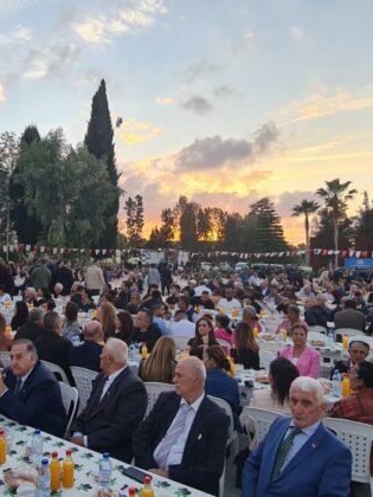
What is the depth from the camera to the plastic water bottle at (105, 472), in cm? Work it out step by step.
Edge pixels: (105, 453), (105, 488)
Physical size across the line of sight ≈ 21.2 cm
Size in the image = 488 - 453 = 35 px
Focal length ≈ 430 px
Depth = focal length * physical size / size in the image = 430 * 21.2 / 35 = 260.5 cm
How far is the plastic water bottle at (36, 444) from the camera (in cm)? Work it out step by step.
Edge pixels: (37, 429), (37, 462)
Physical size across the line of sight ≈ 22.2 cm
Size in the image = 462 - 429 = 33 px
Depth = focal length * physical size / size in the image = 430 * 22.2 / 33 = 289.3 cm
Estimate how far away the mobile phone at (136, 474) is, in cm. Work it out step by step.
Edge pixels: (127, 466), (150, 478)
Physical size across the line of sight ≈ 16.3 cm
Size in the image = sqrt((150 - 127)^2 + (478 - 466)^2) = 26 px
Depth = focal length * physical size / size in the image = 430 * 16.3 / 26 = 269.6 cm
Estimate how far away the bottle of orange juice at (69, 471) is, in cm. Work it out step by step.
Edge pixels: (68, 448), (69, 488)
Physical size across the line of sight ≈ 23.7 cm
Size in the image = sqrt((69 - 68)^2 + (488 - 448)^2) = 40 px
Depth = focal length * physical size / size in the image = 430 * 23.7 / 40 = 254.8 cm
